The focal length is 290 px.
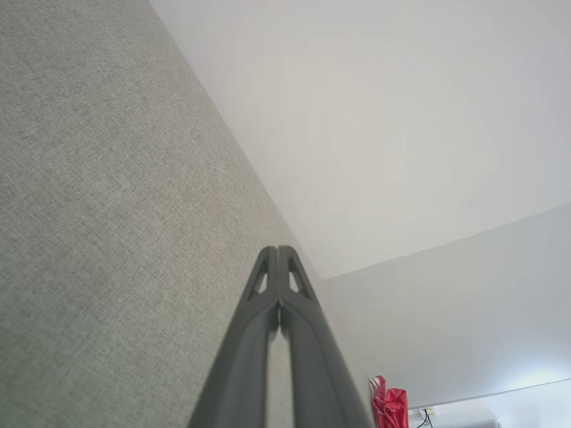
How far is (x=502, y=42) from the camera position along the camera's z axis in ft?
1.612

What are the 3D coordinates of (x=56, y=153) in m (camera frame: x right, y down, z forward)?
(-0.128, -0.034, 0.160)

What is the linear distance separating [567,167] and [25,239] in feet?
2.922

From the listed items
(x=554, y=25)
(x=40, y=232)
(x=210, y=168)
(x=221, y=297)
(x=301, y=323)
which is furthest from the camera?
(x=554, y=25)

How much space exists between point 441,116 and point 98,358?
65.2cm

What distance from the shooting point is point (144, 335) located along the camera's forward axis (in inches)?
6.54

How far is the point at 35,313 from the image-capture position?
0.410 ft

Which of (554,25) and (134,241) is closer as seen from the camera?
(134,241)

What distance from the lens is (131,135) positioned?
8.60 inches

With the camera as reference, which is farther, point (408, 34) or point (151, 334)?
point (408, 34)

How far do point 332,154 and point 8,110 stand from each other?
558 millimetres

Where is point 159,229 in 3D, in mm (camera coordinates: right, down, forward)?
(-89, 11, 205)

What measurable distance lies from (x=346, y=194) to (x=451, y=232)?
0.924ft

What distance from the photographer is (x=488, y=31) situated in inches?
19.10

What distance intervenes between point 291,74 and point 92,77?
1.399ft

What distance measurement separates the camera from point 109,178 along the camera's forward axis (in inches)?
7.29

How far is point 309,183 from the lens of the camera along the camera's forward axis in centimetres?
67.8

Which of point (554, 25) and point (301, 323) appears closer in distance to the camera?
point (301, 323)

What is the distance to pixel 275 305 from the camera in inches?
3.13

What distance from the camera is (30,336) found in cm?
12.0

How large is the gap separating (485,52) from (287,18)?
0.351 metres

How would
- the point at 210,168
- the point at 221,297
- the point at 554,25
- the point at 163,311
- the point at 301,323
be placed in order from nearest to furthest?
the point at 301,323 → the point at 163,311 → the point at 221,297 → the point at 210,168 → the point at 554,25

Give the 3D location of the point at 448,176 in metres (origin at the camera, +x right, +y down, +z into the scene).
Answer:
(0.359, -0.082, 0.638)
